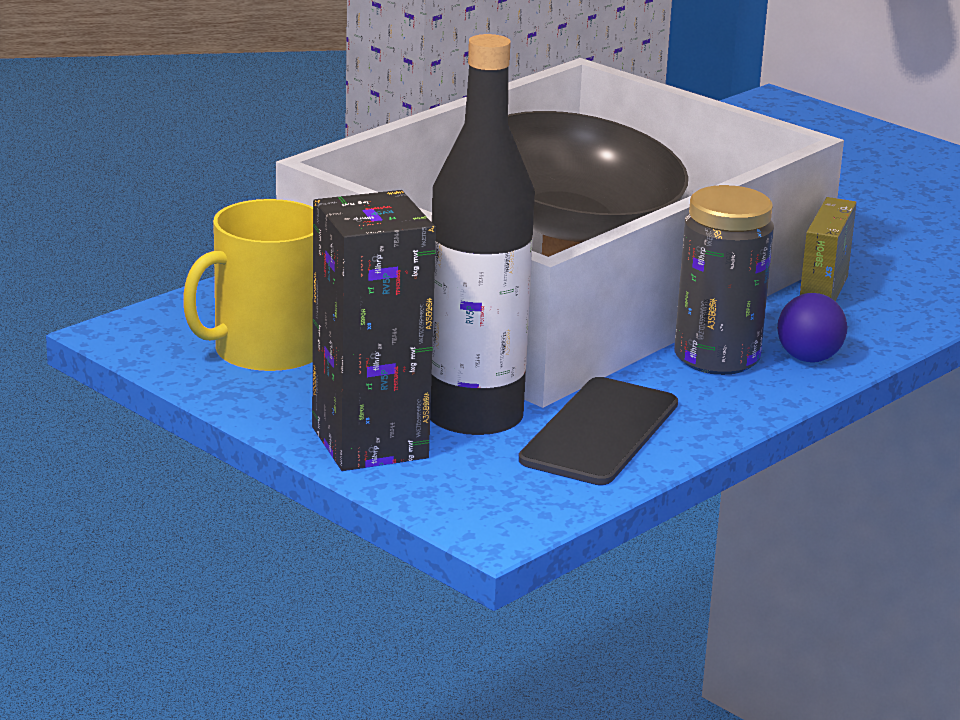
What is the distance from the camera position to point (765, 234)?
180.7cm

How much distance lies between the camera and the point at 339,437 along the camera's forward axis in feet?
5.508

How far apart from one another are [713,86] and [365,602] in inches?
55.21

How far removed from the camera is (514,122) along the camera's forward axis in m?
2.043

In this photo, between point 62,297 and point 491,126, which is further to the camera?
point 62,297

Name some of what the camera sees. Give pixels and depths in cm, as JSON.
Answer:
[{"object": "phone", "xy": [598, 431], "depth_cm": 174.1}, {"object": "bottle", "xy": [482, 259], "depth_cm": 168.2}]

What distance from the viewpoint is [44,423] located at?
3458 millimetres

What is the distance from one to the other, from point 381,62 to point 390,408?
1.556m

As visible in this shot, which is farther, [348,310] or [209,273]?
[209,273]

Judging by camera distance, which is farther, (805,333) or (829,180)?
(829,180)

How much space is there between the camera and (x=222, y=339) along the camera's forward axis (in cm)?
184.0

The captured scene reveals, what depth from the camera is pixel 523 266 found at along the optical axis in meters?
1.702

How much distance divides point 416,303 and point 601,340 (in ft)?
0.745

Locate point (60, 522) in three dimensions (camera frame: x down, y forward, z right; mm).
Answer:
(227, 3197, -586)

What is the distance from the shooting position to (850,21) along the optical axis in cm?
240.5

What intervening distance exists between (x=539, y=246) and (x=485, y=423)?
14.31 inches

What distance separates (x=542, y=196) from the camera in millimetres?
2026

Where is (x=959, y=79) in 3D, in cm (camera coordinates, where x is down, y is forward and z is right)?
(-28.5, 233.1, 48.8)
